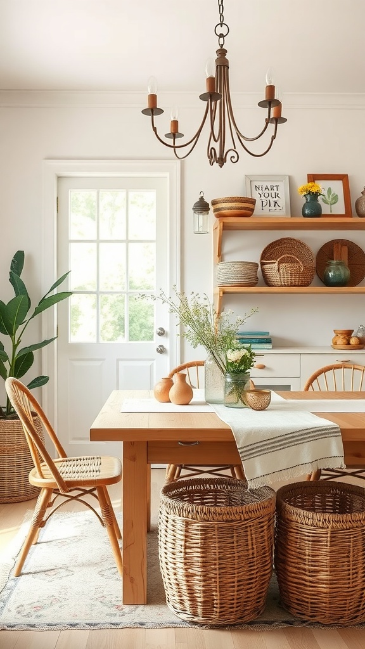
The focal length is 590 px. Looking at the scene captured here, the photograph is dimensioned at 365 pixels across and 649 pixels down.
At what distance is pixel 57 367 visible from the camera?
4.23 metres

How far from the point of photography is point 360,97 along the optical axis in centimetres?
420

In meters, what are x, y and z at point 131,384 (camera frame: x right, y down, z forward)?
(-0.37, 0.43, 4.25)

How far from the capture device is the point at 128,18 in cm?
308

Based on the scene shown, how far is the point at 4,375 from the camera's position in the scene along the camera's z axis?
3576 mm

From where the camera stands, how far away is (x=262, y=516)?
81.7 inches

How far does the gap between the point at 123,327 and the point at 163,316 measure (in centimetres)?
31

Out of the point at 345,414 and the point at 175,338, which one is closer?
the point at 345,414

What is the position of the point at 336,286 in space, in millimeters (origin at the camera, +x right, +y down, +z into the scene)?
(1068, -265, 4051)

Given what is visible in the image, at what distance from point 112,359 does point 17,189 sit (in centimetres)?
139

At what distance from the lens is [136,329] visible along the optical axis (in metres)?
4.27

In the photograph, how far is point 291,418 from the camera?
2186 millimetres

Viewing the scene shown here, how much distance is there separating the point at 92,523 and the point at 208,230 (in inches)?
80.5

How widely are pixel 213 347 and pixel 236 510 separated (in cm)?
70

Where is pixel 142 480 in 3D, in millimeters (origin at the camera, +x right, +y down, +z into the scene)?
(-146, 575, 2164)

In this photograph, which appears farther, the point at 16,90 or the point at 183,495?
the point at 16,90

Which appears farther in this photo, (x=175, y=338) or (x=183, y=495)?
(x=175, y=338)

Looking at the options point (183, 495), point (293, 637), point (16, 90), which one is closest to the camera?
point (293, 637)

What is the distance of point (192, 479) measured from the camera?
2.44m

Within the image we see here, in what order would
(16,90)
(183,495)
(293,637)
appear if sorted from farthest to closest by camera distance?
1. (16,90)
2. (183,495)
3. (293,637)

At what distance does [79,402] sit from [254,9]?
2.74m

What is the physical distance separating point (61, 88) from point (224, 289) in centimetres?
181

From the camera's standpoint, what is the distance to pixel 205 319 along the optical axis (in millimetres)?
2475
